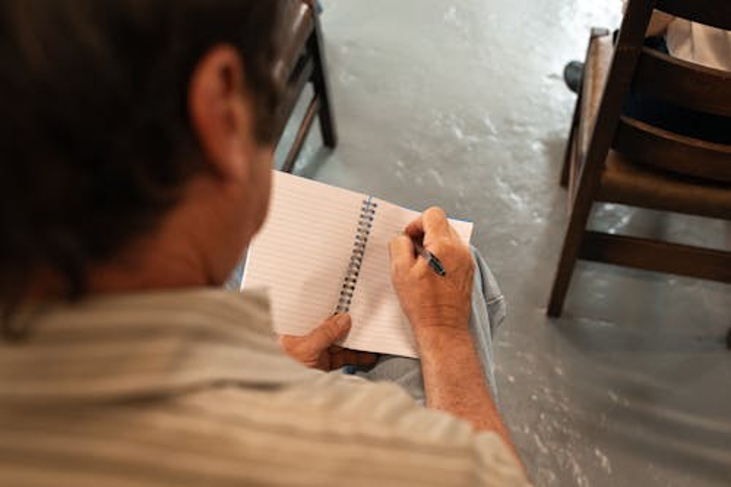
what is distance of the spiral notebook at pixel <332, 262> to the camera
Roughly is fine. I'd say 1.3 m.
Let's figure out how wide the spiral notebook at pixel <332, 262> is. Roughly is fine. It's about 0.3 m across.
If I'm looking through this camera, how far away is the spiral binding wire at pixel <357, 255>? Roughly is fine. 1.3 m from the camera.
